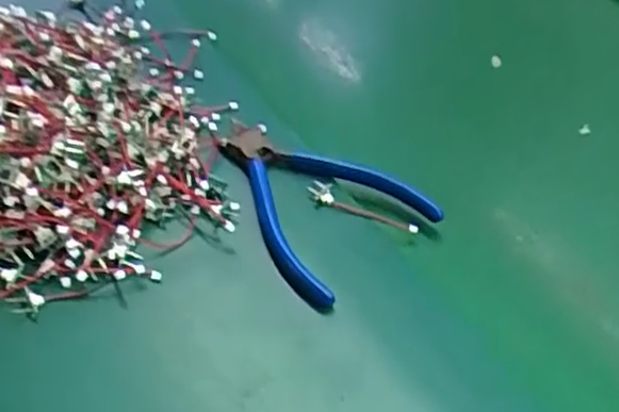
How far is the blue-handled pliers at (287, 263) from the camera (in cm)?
42.0
